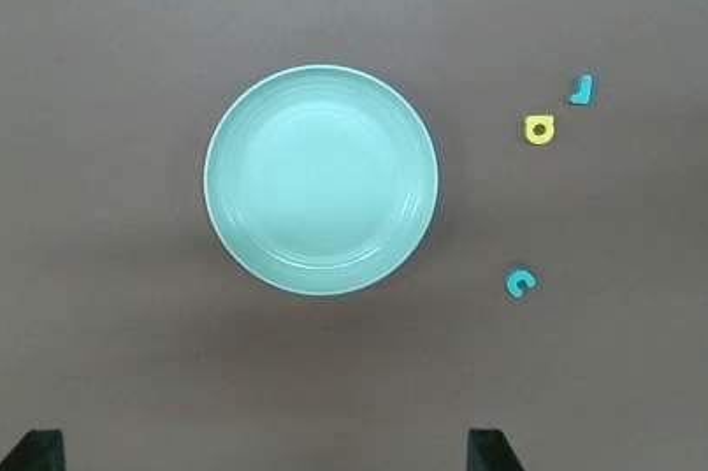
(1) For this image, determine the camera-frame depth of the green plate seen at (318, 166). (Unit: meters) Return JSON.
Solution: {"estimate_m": 0.594}
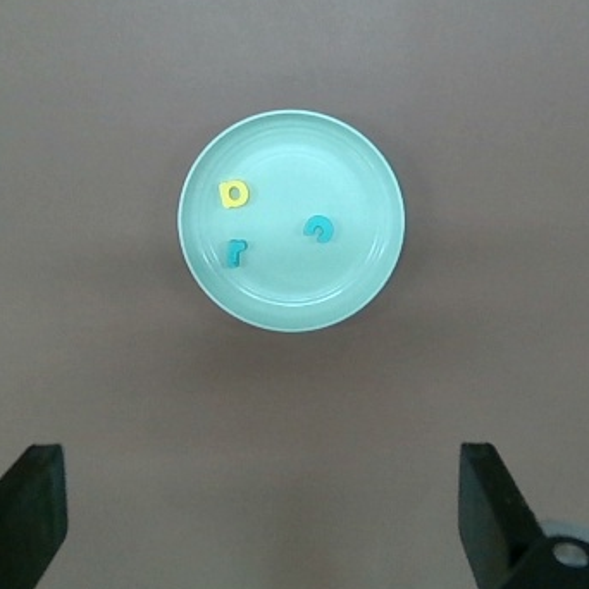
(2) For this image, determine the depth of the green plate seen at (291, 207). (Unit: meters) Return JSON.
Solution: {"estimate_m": 0.601}
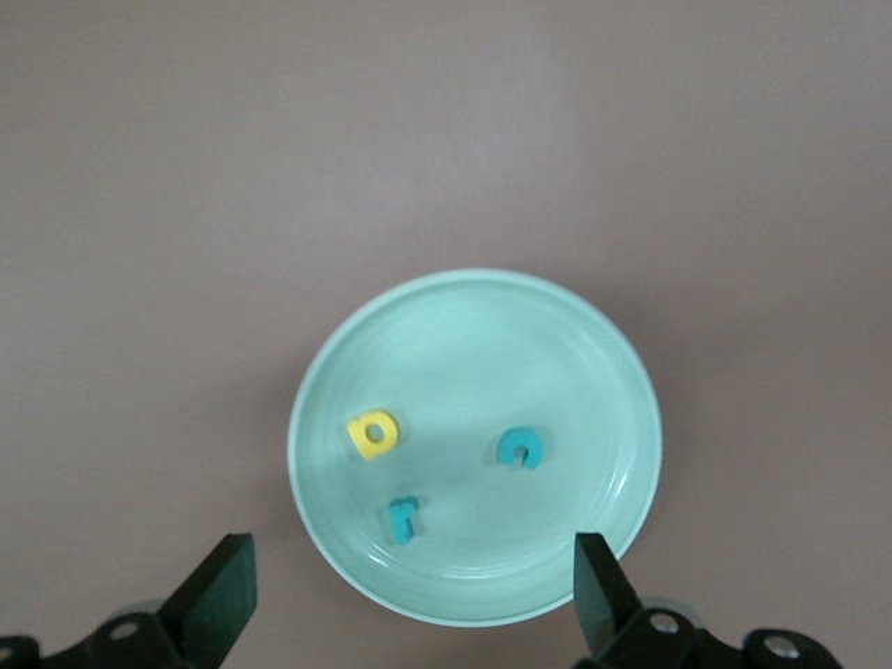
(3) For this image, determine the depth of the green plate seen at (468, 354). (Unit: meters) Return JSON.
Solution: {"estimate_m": 0.298}
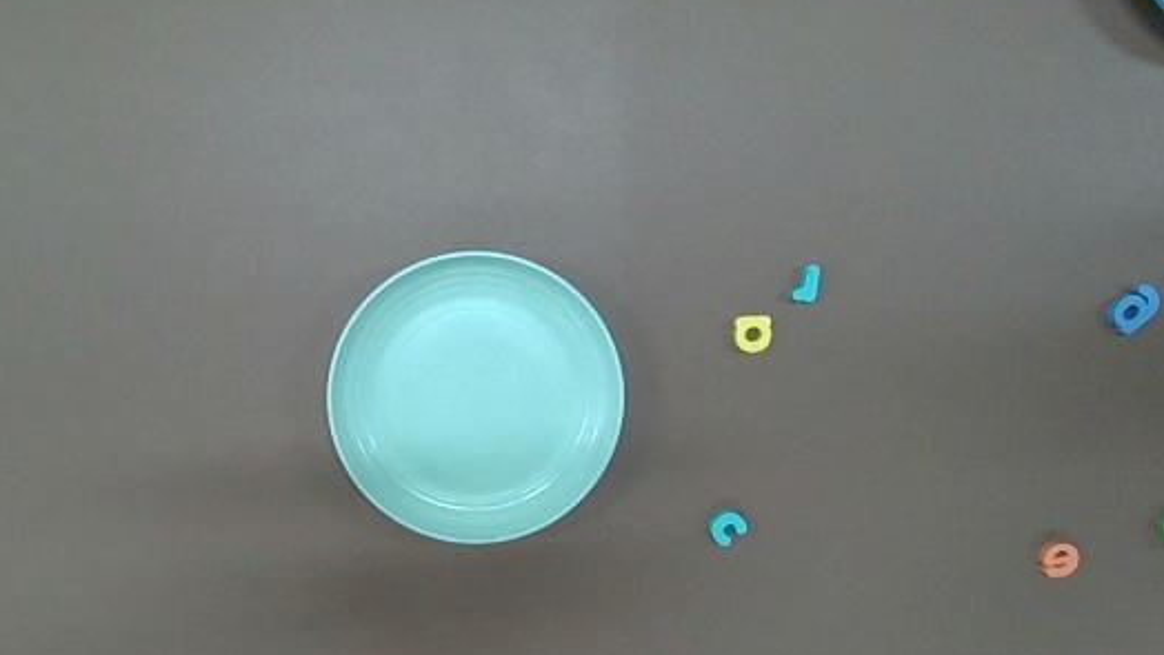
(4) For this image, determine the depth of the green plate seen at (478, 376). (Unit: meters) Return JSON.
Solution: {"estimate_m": 0.591}
